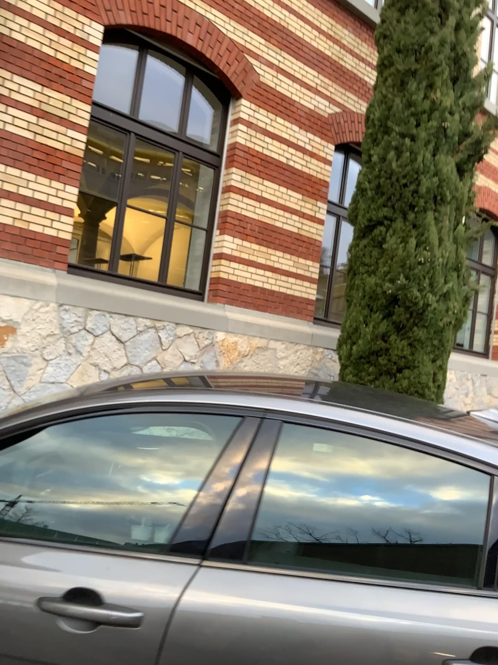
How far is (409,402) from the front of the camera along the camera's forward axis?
166 cm

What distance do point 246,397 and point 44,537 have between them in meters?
0.63

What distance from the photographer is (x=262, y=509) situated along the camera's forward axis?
141 cm

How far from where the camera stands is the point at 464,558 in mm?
1379

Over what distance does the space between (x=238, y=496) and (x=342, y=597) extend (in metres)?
0.34

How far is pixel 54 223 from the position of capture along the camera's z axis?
16.3 feet

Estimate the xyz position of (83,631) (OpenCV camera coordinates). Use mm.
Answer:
(-381, 706, 1285)

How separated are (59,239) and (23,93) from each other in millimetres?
1251

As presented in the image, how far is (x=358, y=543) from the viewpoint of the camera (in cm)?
136

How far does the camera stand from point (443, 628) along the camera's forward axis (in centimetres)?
122

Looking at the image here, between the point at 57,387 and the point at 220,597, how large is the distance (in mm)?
3915

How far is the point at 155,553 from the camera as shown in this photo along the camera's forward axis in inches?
53.8

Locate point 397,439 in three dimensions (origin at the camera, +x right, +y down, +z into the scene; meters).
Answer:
(0.39, 0.30, 1.47)

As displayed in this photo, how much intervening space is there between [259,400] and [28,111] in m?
4.30

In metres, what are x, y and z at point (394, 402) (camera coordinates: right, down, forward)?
(0.43, 0.23, 1.65)

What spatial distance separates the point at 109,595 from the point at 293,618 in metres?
0.43

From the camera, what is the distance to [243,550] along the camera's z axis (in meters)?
1.36

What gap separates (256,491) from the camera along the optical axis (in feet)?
4.77
